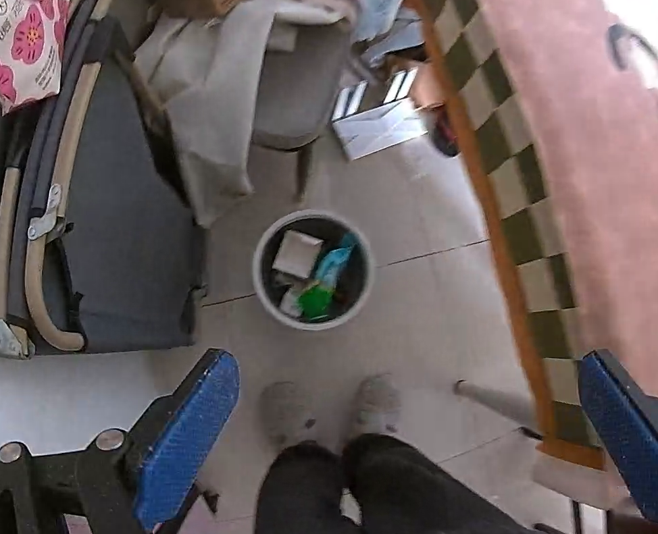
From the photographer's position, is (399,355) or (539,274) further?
(399,355)

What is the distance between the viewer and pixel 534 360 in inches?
22.76

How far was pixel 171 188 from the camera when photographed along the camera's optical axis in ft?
2.612

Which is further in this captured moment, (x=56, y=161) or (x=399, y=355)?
(x=399, y=355)

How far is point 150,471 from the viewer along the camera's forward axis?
0.248 ft

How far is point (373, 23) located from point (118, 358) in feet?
3.012

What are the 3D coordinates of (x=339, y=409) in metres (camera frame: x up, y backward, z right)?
(-0.381, -1.065, 0.018)

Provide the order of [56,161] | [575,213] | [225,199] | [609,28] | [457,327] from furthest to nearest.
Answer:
[457,327]
[225,199]
[609,28]
[575,213]
[56,161]

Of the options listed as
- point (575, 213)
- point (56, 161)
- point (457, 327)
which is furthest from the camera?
point (457, 327)

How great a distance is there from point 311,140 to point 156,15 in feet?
1.309

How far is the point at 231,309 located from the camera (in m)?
1.073

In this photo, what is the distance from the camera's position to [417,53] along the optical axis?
1.072 metres

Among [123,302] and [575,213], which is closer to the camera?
[575,213]

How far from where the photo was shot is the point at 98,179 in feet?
1.605

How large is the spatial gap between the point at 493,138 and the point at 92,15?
0.601 m

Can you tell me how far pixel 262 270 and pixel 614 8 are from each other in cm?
87.2

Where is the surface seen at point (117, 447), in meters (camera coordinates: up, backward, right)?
(-0.041, -0.078, -0.049)

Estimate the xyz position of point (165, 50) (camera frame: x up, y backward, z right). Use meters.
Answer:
(0.358, -0.606, -0.300)

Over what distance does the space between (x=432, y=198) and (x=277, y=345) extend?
0.612m

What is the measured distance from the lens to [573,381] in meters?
0.487

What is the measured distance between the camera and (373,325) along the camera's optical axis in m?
1.110

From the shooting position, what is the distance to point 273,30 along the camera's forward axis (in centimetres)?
67.7

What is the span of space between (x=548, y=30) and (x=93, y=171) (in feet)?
2.190
